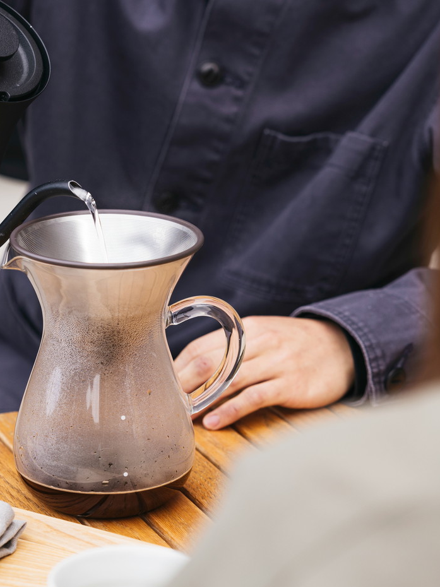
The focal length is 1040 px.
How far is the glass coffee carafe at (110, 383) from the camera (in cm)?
77.8
